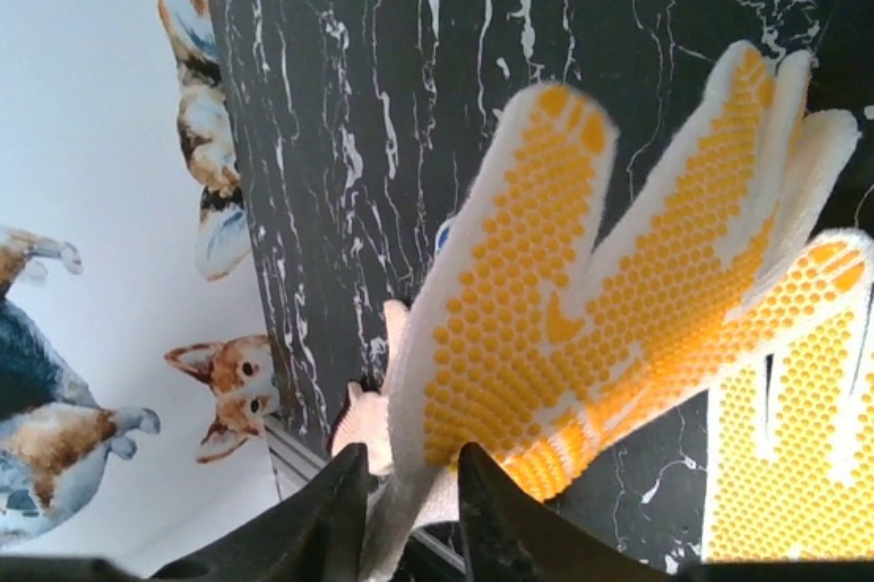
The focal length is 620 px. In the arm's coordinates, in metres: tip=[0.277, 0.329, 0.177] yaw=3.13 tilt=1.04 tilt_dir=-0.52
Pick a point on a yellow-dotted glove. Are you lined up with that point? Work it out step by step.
Yellow-dotted glove: pixel (817, 453)
Going straight down, the gripper lands at: (764, 330)
Offset right in the picture ≈ 0.029 m
Offset up in the picture ≈ -0.039 m
Picture right, in the arm's axes = (cos(yaw), sin(yaw)) = (cos(3.13), sin(3.13)) = (-1.000, 0.012)
Picture up, in the arm's axes = (-sin(yaw), cos(yaw)) = (-0.012, -1.000)
Move = offset right × picture right + offset up × picture up = 0.029 × (-1.000, 0.012) + (-0.039) × (-0.012, -1.000) = (-0.029, 0.039) m
Target = tip + move = (0.277, 0.329) + (-0.029, 0.039) = (0.248, 0.368) m
Length of the move = √((-0.029)² + 0.039²) = 0.049 m
Lined up (within 0.02 m)? 0.049 ≥ 0.02, so no
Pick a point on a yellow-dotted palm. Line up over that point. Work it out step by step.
Yellow-dotted palm: pixel (546, 344)
Going straight down, the gripper lands at: (764, 330)
Offset right in the picture ≈ 0.011 m (measured parallel to the ground, though from here the point appears left of the landing spot)
Offset up in the picture ≈ 0.025 m (measured parallel to the ground, though from here the point appears below the landing spot)
Picture right, in the arm's axes = (cos(yaw), sin(yaw)) = (cos(3.13), sin(3.13)) = (-1.000, 0.012)
Picture up, in the arm's axes = (-sin(yaw), cos(yaw)) = (-0.012, -1.000)
Move = offset right × picture right + offset up × picture up = 0.011 × (-1.000, 0.012) + 0.025 × (-0.012, -1.000) = (-0.011, -0.025) m
Target = tip + move = (0.277, 0.329) + (-0.011, -0.025) = (0.266, 0.304) m
Length of the move = √((-0.011)² + (-0.025)²) = 0.027 m
Already lined up (within 0.02 m)? 0.027 ≥ 0.02, so no
